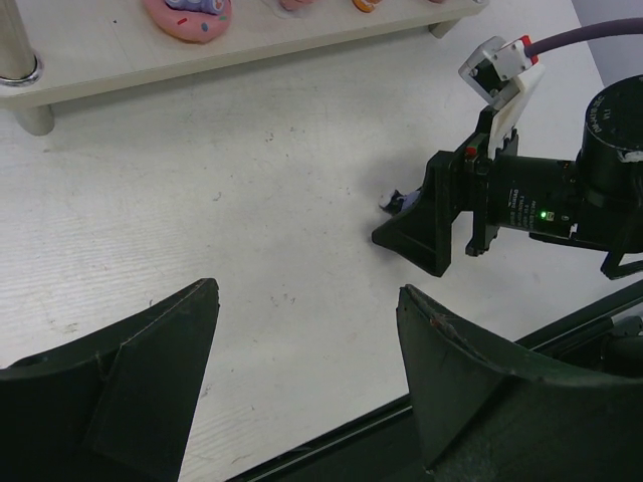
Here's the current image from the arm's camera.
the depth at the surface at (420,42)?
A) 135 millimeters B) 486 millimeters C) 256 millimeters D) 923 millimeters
B
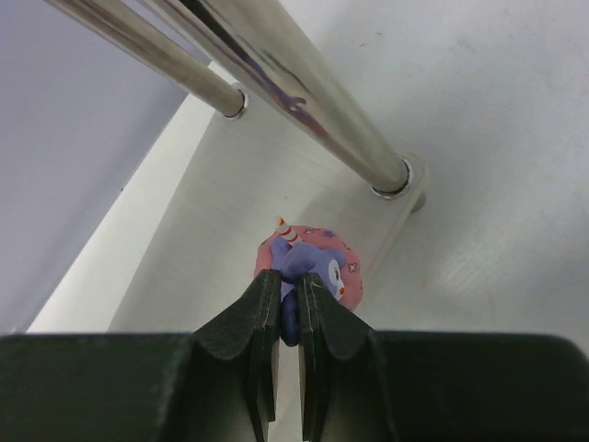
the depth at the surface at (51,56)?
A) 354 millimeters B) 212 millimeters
A
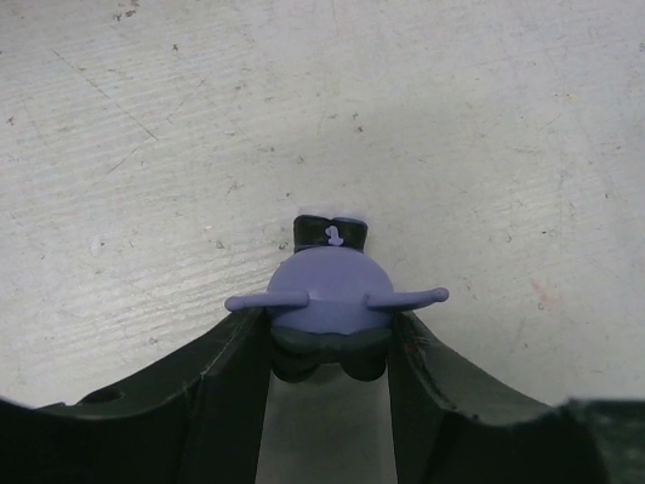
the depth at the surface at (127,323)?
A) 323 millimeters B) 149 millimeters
B
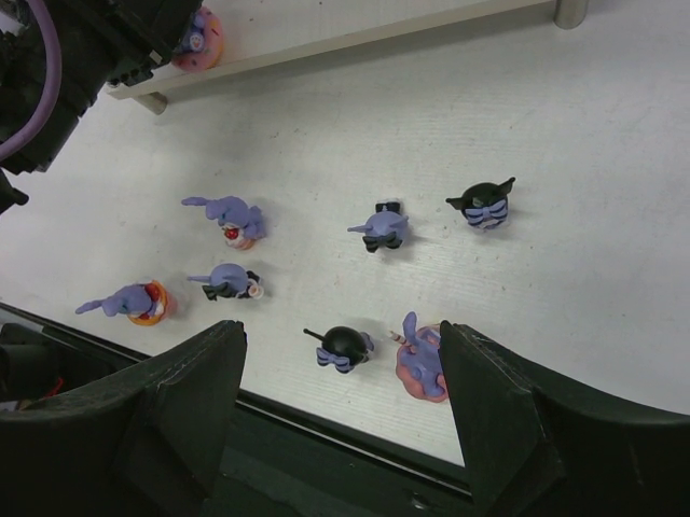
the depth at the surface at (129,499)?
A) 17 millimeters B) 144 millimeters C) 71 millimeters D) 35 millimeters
C
